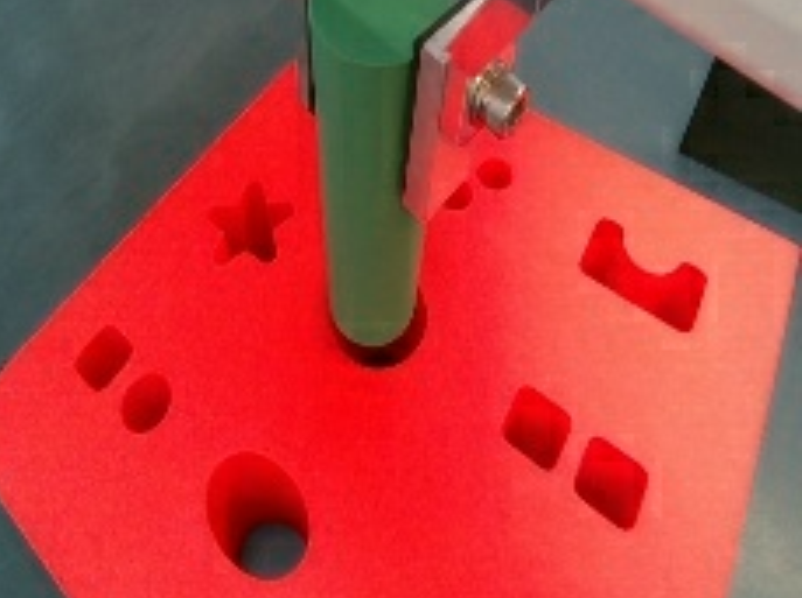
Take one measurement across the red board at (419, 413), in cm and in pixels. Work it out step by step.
Actual size ≈ 25.4 cm
Edges: (31, 343), (751, 473)
Size in pixels = √((751 − 31)² + (473 − 343)²) = 732 px
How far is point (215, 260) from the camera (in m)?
0.229
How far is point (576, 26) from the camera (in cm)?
37.3
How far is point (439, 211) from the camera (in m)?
0.231
